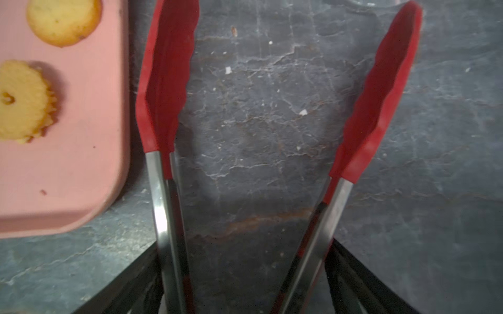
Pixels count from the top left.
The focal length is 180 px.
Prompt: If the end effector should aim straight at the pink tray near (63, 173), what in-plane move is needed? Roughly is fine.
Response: Left: 10 cm, up: 3 cm.

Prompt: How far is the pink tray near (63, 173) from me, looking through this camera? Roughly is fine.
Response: Around 10 cm.

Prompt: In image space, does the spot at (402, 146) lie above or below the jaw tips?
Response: Above.

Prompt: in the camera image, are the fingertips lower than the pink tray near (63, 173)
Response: Yes.

